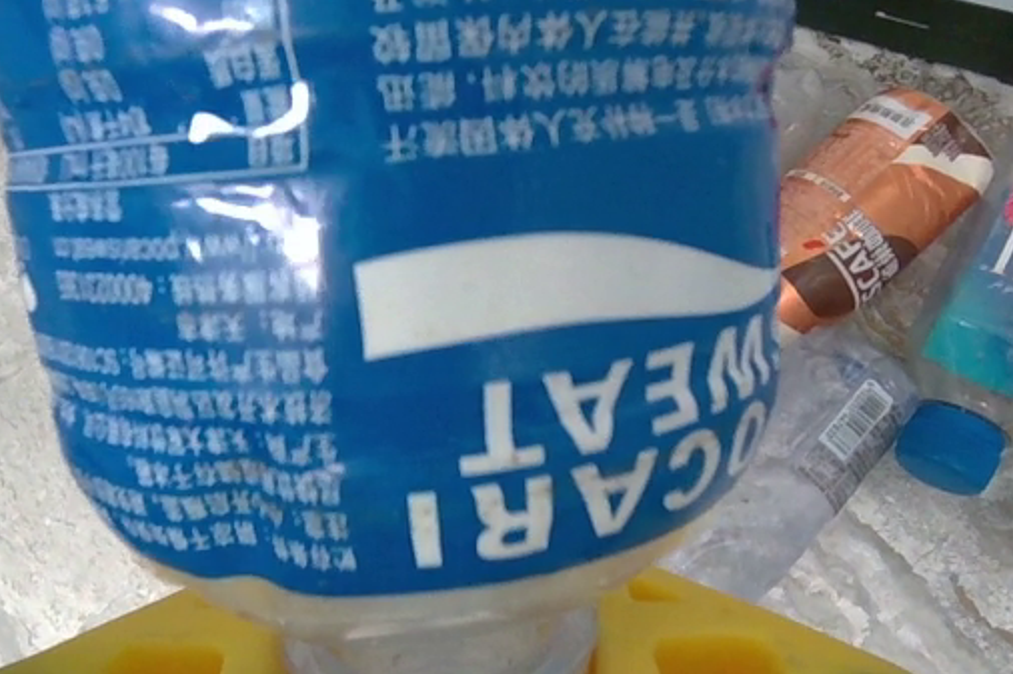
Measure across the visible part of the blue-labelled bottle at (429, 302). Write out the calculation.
Actual span: about 5.9 cm
Edge pixels: (27, 302), (775, 302)
Span in pixels = 775 - 27 = 748 px
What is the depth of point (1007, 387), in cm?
27.6
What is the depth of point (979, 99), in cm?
36.0
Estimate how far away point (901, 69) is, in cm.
37.3
